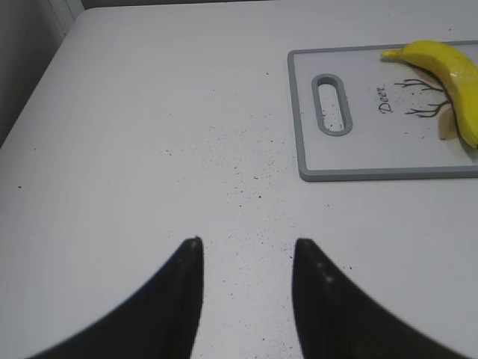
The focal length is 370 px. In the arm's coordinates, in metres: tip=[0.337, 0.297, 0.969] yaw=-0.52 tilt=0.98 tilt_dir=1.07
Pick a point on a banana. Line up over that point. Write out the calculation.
Banana: at (449, 63)
Where the gripper would land: below the picture
Offset right in the picture ~ 0.239 m
Offset up in the picture ~ 0.319 m
Picture right, in the arm's axes = (cos(yaw), sin(yaw)) = (cos(-0.52), sin(-0.52)) = (0.868, -0.497)
Picture up, in the arm's axes = (-sin(yaw), cos(yaw)) = (0.497, 0.868)
Move = offset right * picture right + offset up * picture up = 0.239 * (0.868, -0.497) + 0.319 * (0.497, 0.868) = (0.366, 0.158) m
Target = tip + move = (0.337, 0.297) + (0.366, 0.158) = (0.703, 0.455) m
Length of the move = sqrt(0.366**2 + 0.158**2) = 0.399 m
Lined up before moving (within 0.02 m)? 0.399 >= 0.02, so no
